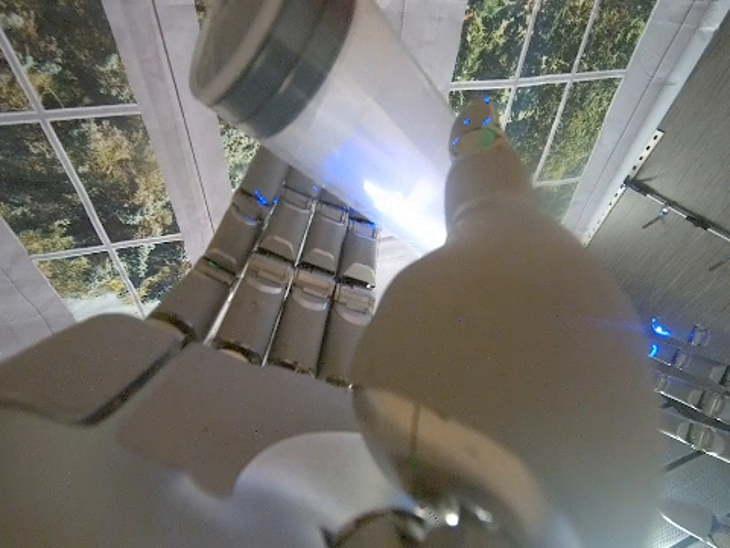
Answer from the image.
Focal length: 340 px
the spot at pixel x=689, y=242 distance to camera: 159 cm
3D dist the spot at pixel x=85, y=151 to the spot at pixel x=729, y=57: 209 cm
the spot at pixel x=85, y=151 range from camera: 45 cm
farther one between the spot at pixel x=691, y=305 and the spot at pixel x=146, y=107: the spot at pixel x=691, y=305
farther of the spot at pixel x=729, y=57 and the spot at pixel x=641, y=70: the spot at pixel x=729, y=57
